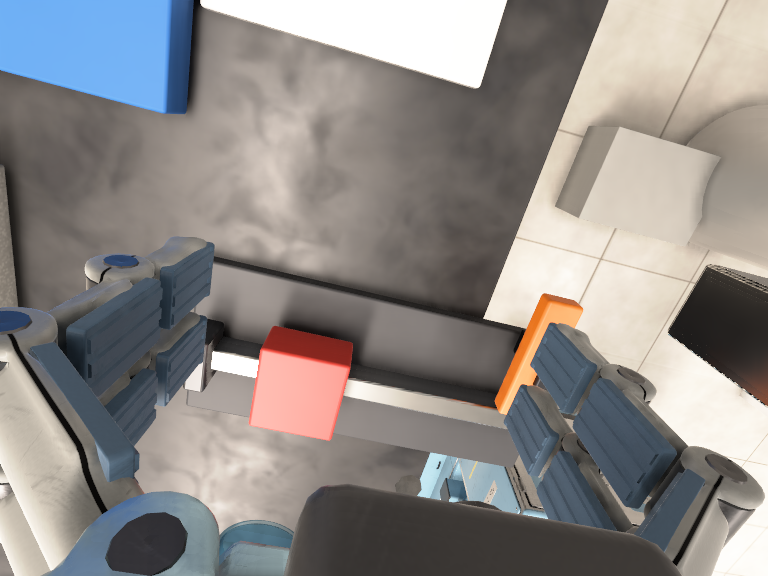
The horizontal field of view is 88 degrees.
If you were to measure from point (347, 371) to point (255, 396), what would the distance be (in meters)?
0.06

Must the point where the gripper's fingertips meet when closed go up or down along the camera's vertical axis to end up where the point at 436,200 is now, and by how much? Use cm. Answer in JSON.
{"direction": "up", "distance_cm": 7.0}

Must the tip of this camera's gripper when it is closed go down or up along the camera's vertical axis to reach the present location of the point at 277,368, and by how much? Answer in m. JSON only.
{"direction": "down", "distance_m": 0.025}

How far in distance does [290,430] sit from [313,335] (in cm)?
5.7

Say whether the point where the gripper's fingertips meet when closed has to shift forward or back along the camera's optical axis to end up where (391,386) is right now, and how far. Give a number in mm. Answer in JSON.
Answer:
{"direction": "forward", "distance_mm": 100}

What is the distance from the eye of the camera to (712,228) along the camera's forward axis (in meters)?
0.98

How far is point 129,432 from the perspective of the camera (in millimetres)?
103

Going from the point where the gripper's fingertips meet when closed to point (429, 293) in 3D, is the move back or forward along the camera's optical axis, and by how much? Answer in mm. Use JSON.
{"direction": "forward", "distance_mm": 106}

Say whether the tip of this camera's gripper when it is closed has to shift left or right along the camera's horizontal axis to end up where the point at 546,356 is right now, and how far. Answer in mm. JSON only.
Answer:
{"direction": "right", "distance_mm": 61}

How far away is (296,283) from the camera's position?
240mm

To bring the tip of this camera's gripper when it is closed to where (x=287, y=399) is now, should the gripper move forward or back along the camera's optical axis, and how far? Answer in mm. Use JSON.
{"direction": "forward", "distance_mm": 80}

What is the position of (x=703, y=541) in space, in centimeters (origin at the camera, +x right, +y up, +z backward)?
(5.7, -4.6, -7.2)

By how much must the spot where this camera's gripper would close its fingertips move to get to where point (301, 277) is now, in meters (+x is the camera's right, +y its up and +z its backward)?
(-0.047, 0.026, -0.097)

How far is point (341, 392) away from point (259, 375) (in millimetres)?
46

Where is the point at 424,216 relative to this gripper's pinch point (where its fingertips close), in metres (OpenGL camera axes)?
(0.028, 0.062, -0.087)

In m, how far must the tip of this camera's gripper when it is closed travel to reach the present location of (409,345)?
0.11

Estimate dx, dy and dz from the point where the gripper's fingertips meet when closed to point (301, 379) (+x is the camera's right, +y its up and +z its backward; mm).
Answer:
(-42, -31, -75)

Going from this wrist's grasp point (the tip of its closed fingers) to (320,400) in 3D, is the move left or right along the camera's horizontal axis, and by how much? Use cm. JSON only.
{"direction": "left", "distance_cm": 3.3}

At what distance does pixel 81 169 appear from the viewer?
0.22 meters

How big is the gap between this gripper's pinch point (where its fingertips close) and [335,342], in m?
0.10
